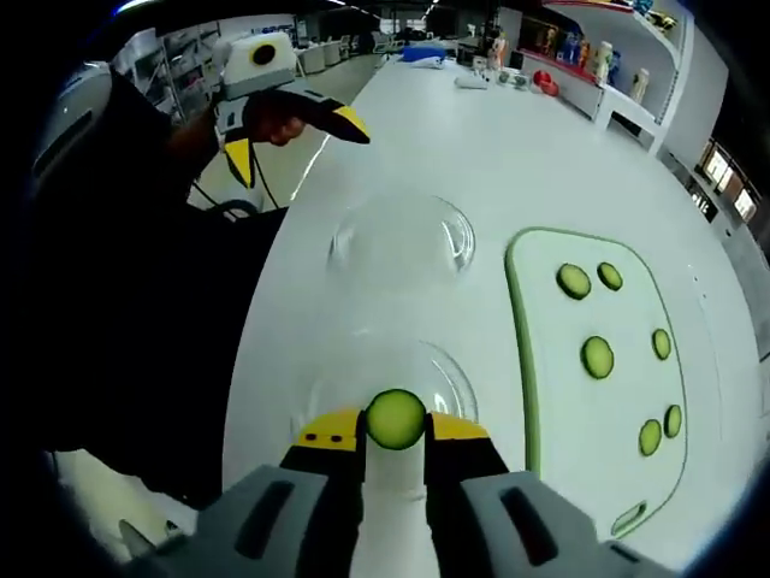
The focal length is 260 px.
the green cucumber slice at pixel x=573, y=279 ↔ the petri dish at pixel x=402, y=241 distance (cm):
14.6
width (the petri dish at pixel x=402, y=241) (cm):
12.0
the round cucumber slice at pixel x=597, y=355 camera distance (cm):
13.9
